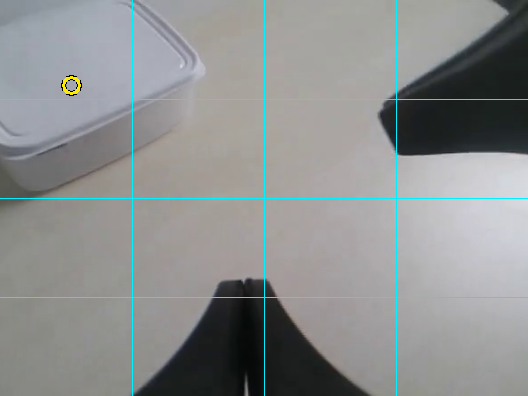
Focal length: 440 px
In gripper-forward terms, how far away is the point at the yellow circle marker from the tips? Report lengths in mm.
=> 251 mm along the approach axis.
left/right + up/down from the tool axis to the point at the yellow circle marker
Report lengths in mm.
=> 132 mm left and 31 mm up, then it's aligned.
